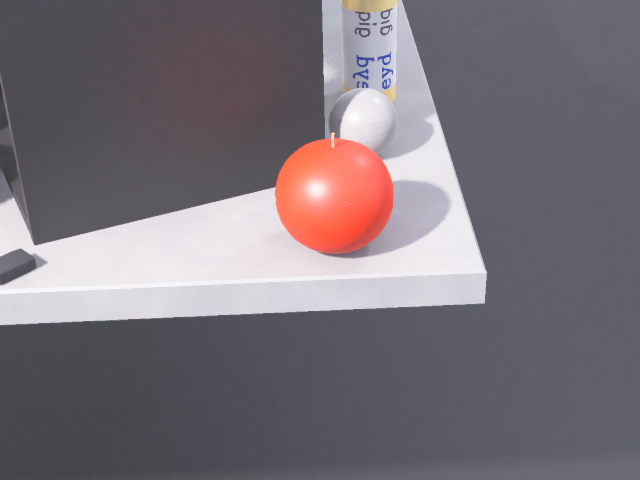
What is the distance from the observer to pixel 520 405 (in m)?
1.560

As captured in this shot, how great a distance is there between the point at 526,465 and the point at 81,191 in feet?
2.900

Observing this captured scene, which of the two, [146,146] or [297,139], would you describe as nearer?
[146,146]

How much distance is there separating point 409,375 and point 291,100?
0.879 metres

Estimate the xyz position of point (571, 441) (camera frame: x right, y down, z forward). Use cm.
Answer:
(34.9, 28.0, 149.4)

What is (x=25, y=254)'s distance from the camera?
2.473ft

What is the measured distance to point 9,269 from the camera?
73.9 cm

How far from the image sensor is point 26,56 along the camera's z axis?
71.2 centimetres

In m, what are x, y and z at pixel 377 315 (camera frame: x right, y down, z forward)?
(0.094, 0.123, 1.754)

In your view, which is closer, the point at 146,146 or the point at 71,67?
the point at 71,67

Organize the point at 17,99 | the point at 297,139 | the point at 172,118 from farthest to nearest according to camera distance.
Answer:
the point at 297,139 > the point at 172,118 > the point at 17,99

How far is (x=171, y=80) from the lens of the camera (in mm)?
765

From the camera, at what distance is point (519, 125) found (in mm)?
2328

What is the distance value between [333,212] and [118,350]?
1.046 metres

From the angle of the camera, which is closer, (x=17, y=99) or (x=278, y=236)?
(x=17, y=99)

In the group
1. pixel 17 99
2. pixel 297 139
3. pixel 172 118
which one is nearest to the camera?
pixel 17 99

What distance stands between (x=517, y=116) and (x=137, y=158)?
169.4cm

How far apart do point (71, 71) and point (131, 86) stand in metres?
0.044

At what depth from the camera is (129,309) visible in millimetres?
746

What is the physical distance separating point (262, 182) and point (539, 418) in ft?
2.748

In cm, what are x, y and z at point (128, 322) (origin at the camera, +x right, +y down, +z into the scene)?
(-31.2, 13.4, 175.4)

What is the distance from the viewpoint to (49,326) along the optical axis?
5.741 feet

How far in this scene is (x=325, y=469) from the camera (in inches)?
57.44
